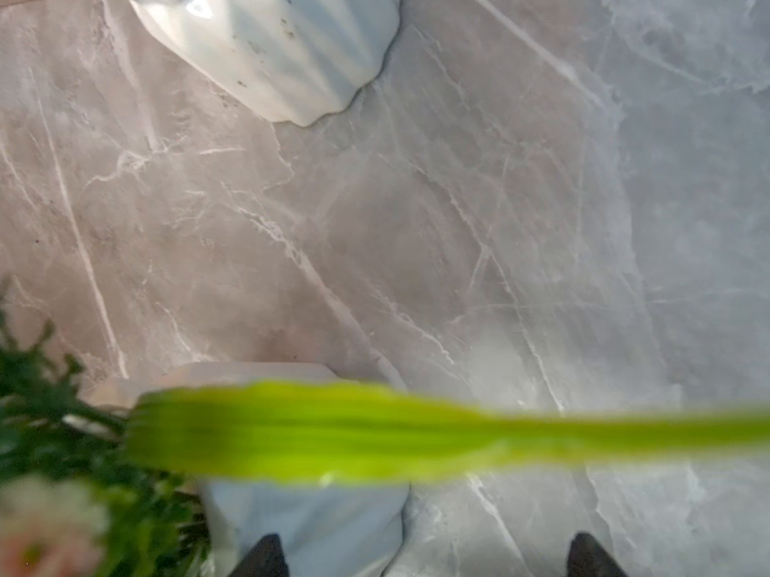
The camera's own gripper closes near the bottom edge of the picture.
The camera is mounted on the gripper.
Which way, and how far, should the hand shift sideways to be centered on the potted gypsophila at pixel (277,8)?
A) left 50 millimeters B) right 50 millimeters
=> A)
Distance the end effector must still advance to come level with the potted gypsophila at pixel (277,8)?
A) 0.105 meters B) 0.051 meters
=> A)
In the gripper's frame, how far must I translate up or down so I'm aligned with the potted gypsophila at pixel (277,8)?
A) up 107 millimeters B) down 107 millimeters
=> A)
